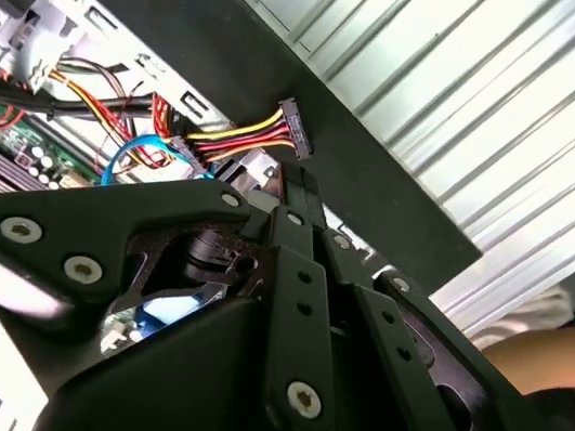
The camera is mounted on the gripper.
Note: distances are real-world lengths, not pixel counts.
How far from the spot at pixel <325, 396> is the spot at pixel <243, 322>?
2.4 cm.
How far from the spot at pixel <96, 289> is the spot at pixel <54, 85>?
27.8 cm.
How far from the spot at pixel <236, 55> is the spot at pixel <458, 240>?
13.4 cm.
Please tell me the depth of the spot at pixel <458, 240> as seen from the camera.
21.0 cm.
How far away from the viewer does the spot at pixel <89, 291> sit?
6.7 cm.
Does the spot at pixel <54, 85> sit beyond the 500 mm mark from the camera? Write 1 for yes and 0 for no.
0
